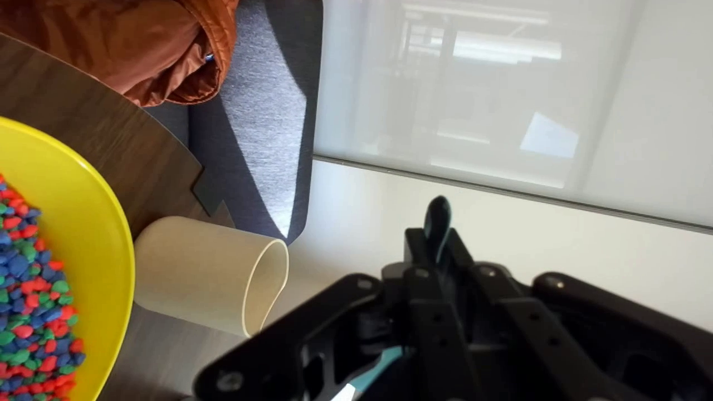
The spot at pixel [226, 261] is at a depth of 31 cm.
Taking the spot at pixel [12, 30] as the reference, the spot at pixel [408, 45] is farther away by 106 cm.
Looking at the spot at pixel [232, 296] and the spot at pixel [324, 184], the camera sits closer to the spot at pixel [232, 296].
